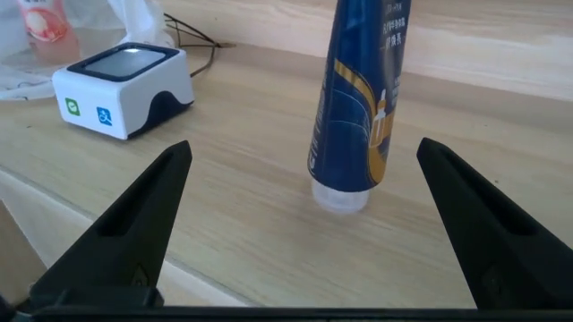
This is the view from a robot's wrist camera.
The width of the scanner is 14.6 cm.
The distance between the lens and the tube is 16.9 cm.
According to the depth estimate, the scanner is 28.4 cm from the camera.
